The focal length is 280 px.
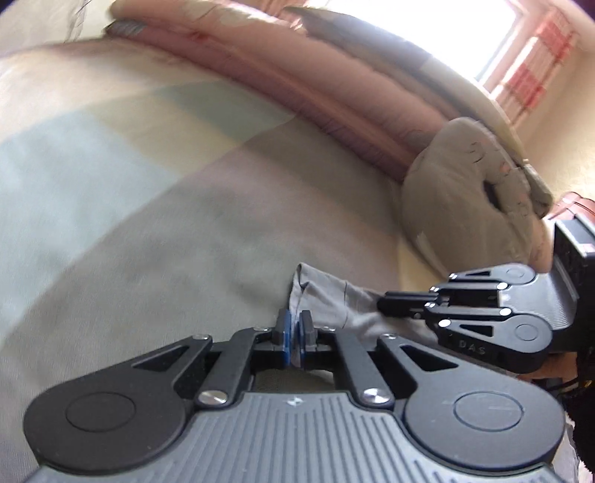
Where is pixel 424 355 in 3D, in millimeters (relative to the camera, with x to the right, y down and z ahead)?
(43, 35, 81)

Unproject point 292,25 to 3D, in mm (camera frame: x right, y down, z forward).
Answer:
(-5, -510, 475)

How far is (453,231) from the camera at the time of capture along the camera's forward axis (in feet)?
1.096

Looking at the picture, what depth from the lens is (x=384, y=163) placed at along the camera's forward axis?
547 mm

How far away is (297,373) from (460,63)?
2.584 m

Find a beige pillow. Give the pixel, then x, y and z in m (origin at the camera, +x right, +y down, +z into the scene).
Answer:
(464, 193), at (0.250, -0.084, 0.347)

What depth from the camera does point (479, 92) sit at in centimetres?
47.6

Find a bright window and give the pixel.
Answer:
(427, 26)

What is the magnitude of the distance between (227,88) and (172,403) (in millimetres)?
554

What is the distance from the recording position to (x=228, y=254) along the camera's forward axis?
192mm

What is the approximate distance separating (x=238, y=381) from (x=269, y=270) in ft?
0.444

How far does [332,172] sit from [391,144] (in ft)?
0.691

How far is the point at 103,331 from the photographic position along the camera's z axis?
11.1cm

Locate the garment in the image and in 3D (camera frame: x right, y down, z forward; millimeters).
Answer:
(327, 301), at (24, 37, 200)

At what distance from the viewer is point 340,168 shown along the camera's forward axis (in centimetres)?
43.4

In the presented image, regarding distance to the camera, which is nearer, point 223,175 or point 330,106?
point 223,175

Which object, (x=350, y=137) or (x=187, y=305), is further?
(x=350, y=137)

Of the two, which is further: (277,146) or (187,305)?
(277,146)

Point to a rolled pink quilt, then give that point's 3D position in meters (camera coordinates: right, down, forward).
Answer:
(297,86), at (0.007, -0.344, 0.507)

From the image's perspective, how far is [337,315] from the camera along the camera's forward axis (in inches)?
7.74

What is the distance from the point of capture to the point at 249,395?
0.192ft
